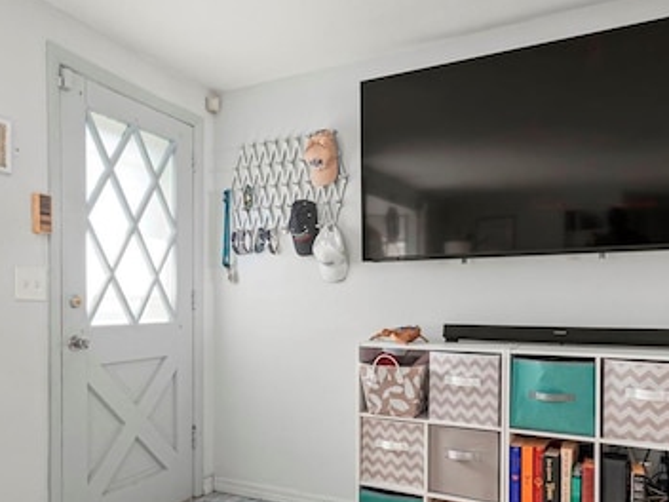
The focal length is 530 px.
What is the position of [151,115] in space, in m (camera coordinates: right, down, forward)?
(-0.93, -0.68, 2.78)

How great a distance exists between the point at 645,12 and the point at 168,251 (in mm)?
2425

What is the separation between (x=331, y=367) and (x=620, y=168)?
5.22ft

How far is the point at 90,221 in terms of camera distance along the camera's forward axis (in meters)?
2.42

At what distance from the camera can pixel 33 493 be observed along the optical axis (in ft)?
6.70

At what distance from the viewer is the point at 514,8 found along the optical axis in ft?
7.91

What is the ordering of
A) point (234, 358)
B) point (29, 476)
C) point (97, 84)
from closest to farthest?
point (29, 476) → point (97, 84) → point (234, 358)

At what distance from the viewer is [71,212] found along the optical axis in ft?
7.55

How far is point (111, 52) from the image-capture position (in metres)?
2.58

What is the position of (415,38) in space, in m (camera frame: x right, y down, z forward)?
(0.38, -0.99, 2.65)

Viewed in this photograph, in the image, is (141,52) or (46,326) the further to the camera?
(141,52)

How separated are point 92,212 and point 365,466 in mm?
1683

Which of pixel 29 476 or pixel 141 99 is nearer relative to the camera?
pixel 29 476

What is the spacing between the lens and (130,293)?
2595 mm

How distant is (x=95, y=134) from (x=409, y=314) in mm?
1690

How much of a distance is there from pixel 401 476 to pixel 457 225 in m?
1.11

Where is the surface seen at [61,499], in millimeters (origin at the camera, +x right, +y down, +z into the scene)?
(-1157, 1053, 2144)

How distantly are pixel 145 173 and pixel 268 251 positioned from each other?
751 millimetres

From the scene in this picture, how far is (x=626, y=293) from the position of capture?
2.23m

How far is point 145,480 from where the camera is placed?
2588mm

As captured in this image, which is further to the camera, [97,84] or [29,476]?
[97,84]

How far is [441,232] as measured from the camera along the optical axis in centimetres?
241

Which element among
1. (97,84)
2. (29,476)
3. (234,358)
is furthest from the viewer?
(234,358)
